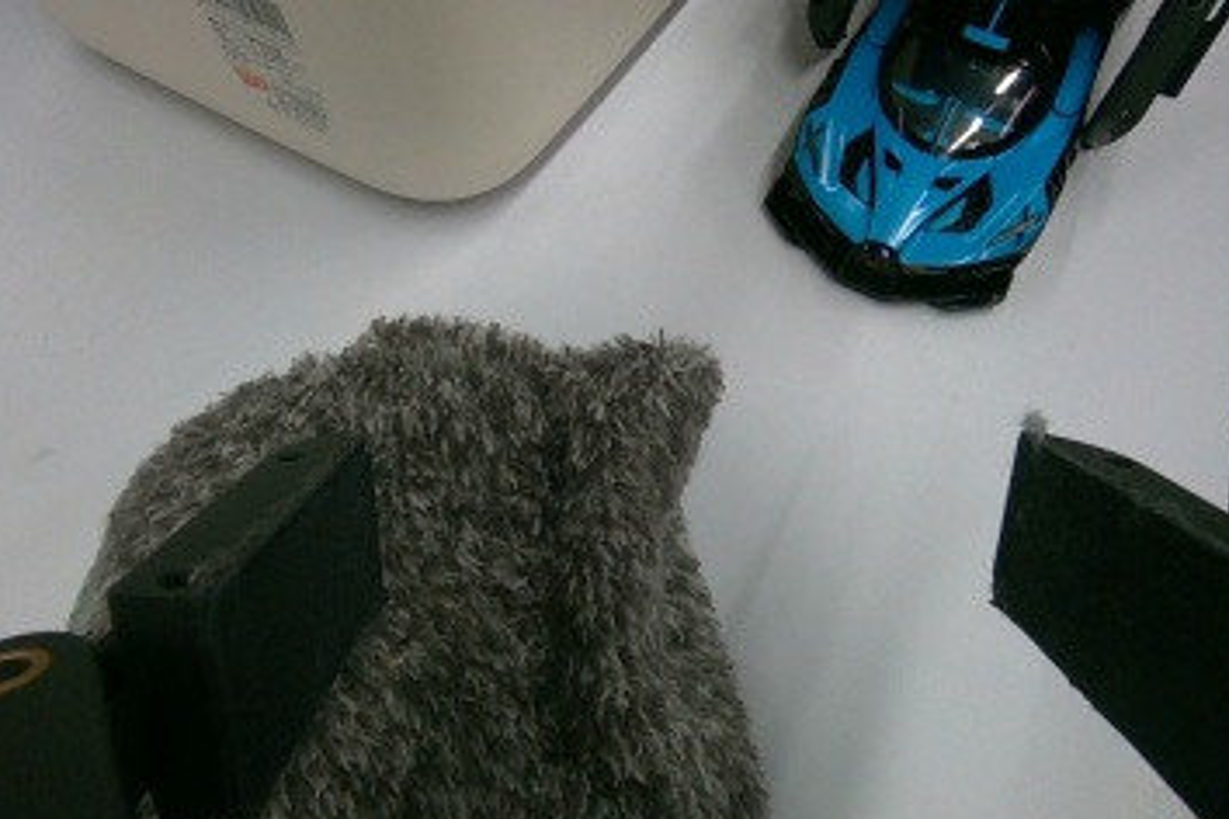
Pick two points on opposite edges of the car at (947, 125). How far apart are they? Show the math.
Physical size ≈ 6.6 cm
Endpoints: (828, 73), (1063, 176)
Apparent size = sqrt((1063 - 828)^2 + (176 - 73)^2) = 257 px
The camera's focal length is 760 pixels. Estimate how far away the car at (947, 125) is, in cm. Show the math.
Depth = focal length * physical size / apparent size = 760 * 6.6 / 257 = 19.5 cm
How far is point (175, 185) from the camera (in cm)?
21.1
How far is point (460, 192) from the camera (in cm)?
19.8
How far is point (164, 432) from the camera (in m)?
0.180
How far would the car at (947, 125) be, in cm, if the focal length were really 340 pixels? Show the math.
Depth = focal length * physical size / apparent size = 340 * 6.6 / 257 = 8.7 cm
